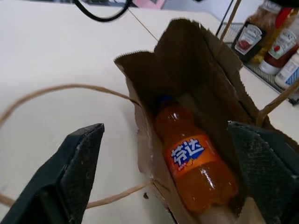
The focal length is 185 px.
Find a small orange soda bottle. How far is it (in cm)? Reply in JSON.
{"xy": [194, 161], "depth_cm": 19.0}
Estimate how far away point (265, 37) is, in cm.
46.6
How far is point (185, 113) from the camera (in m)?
0.24
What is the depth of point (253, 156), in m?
0.08
